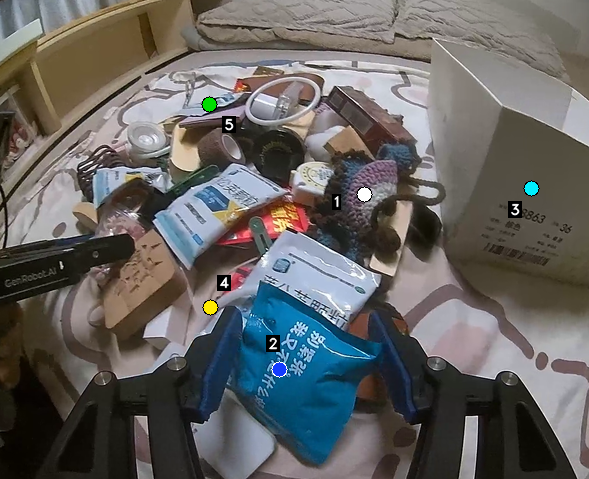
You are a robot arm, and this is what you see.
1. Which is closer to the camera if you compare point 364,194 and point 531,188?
Point 531,188
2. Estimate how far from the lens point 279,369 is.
9.7 cm
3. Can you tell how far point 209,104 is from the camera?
26.6 cm
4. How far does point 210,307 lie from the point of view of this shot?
14.7 cm
